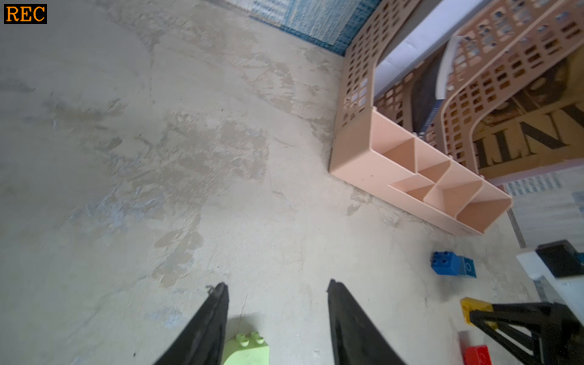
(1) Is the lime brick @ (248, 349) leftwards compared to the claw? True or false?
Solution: True
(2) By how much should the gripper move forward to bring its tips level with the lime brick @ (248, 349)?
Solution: Depth-wise, along the approach, the lime brick @ (248, 349) lies in front of the fingers by 4.2cm.
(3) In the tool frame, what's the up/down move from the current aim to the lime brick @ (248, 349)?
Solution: In the wrist view, the vertical jog that puts the tool tip in line with the lime brick @ (248, 349) is 13.7cm down.
